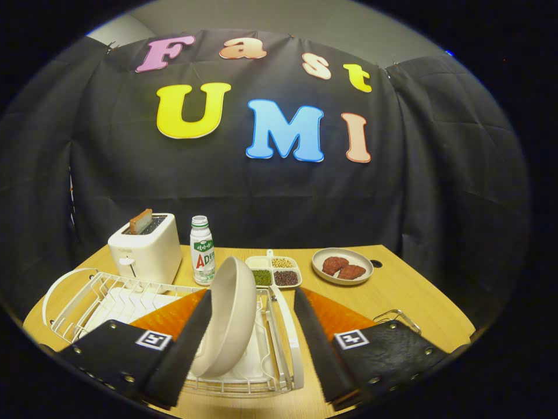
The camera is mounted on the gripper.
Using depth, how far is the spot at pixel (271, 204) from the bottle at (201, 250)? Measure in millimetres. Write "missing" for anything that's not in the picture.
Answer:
approximately 457 mm
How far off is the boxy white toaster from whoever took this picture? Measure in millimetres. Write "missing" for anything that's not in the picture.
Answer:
approximately 295 mm
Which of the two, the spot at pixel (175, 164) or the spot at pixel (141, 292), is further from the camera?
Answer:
the spot at pixel (175, 164)
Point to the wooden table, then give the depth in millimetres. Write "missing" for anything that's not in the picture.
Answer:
(403, 291), 441 mm
